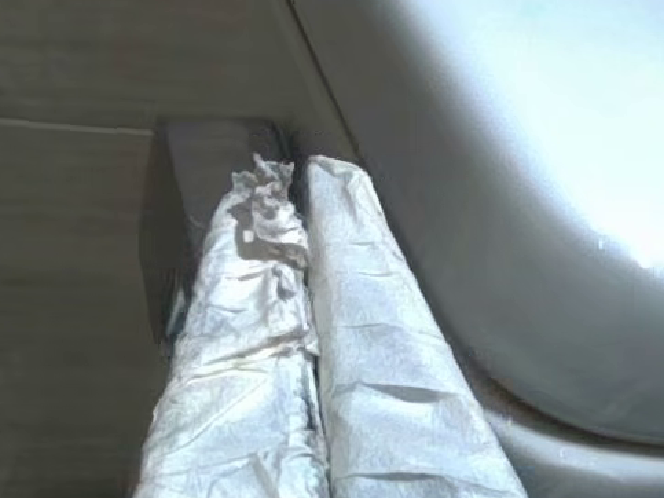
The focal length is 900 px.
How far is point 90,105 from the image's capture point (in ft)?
1.263

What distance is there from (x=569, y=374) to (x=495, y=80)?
0.044 meters

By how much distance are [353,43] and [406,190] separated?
0.121 ft

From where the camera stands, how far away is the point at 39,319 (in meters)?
0.458

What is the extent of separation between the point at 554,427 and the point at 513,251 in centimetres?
2.5

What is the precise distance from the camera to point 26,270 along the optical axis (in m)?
0.435

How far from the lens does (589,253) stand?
0.116 meters

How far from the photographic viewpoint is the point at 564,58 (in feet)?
0.475

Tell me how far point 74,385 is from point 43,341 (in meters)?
0.042

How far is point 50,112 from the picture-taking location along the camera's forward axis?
383 mm

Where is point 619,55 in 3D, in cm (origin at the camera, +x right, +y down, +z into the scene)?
(4.6, -3.1, 15.1)

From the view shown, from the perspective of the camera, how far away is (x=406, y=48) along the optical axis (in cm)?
14.8

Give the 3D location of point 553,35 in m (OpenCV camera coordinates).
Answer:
(0.036, -0.035, 0.152)

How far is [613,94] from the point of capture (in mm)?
140

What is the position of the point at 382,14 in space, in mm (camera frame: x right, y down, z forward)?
(9, -41, 156)

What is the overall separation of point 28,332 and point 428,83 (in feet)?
1.227

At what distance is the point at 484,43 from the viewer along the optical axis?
142mm
